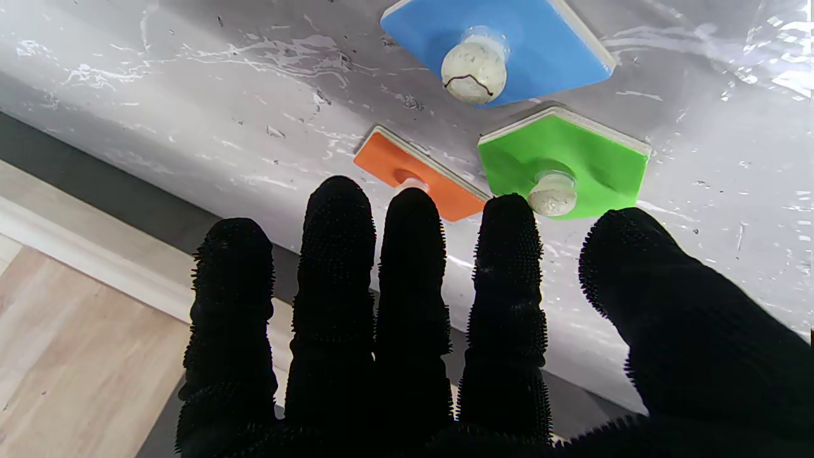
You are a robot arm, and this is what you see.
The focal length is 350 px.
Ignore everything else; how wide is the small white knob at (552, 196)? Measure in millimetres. 12 millimetres
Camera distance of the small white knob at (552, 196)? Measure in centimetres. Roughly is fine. 10 centimetres
